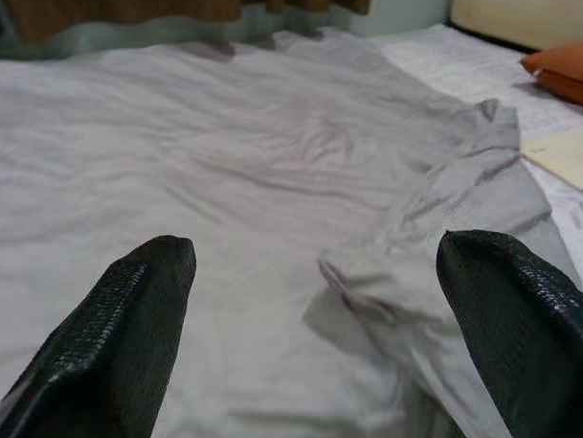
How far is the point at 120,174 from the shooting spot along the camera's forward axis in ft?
1.90

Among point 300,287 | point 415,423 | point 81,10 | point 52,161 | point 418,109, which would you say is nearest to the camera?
point 415,423

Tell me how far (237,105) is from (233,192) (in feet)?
0.98

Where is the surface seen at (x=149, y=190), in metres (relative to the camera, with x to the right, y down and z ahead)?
(-0.203, -0.041, 0.553)

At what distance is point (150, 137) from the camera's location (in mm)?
669

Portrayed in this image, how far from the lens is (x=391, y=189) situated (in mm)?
561

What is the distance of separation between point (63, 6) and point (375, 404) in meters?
1.01

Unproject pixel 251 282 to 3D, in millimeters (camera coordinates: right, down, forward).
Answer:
(-44, 70, 428)

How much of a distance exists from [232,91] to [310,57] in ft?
0.90

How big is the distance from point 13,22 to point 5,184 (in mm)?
467

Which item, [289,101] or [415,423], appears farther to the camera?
[289,101]

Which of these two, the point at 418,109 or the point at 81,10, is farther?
the point at 81,10

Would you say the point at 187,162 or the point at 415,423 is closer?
the point at 415,423

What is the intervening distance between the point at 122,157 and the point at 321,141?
0.33m

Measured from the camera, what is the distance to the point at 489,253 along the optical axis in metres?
0.08

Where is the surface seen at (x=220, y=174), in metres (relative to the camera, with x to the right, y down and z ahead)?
(-0.109, -0.068, 0.594)

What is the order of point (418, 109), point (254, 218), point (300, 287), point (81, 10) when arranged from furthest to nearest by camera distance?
point (81, 10), point (418, 109), point (254, 218), point (300, 287)

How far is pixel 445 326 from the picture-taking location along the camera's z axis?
1.094 feet

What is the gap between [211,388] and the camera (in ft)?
1.09

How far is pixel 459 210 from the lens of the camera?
463mm

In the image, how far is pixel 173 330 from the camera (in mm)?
87

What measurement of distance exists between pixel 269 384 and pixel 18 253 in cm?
33.3

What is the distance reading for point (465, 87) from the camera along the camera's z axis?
930 millimetres
